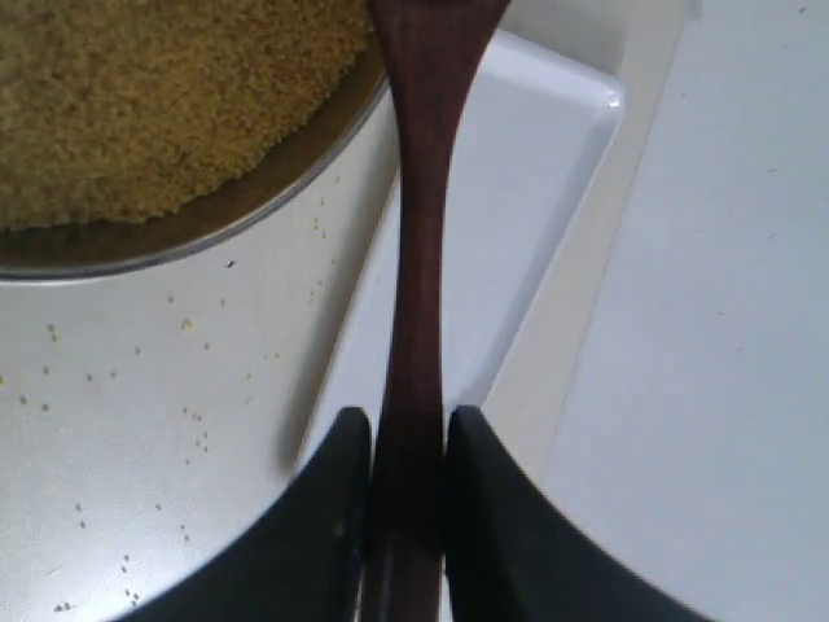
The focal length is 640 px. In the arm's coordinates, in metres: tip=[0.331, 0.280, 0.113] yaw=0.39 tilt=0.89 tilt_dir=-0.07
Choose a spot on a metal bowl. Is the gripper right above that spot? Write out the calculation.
Metal bowl: pixel (99, 249)
Where the gripper would land: (87, 199)
Gap right in the image ≈ -0.020 m
Gap up in the image ≈ 0.025 m (measured in the arm's xy plane; from this camera angle, the point appears below the landing spot)
Image right, in the arm's axes = (cos(yaw), sin(yaw)) = (cos(0.39), sin(0.39)) = (0.925, 0.380)
Image up, in the arm's axes = (-sin(yaw), cos(yaw)) = (-0.380, 0.925)
Move = gap right · image right + gap up · image up = -0.020 · (0.925, 0.380) + 0.025 · (-0.380, 0.925) = (-0.028, 0.016) m
New position = tip + move = (0.331, 0.280) + (-0.028, 0.016) = (0.303, 0.296) m
Length of the move = √((-0.028)² + 0.016²) = 0.032 m
Lined up (within 0.02 m)? 0.032 ≥ 0.02, so no
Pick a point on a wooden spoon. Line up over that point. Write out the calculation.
Wooden spoon: pixel (433, 39)
Where the gripper would land: (87, 199)
Gap right in the image ≈ 0.028 m
Gap up in the image ≈ 0.064 m
Image right, in the arm's axes = (cos(yaw), sin(yaw)) = (cos(0.39), sin(0.39)) = (0.925, 0.380)
Image up, in the arm's axes = (-sin(yaw), cos(yaw)) = (-0.380, 0.925)
Move = gap right · image right + gap up · image up = 0.028 · (0.925, 0.380) + 0.064 · (-0.380, 0.925) = (0.002, 0.070) m
New position = tip + move = (0.331, 0.280) + (0.002, 0.070) = (0.333, 0.350) m
Length of the move = √(0.002² + 0.070²) = 0.070 m
Already lined up (within 0.02 m)? 0.070 ≥ 0.02, so no
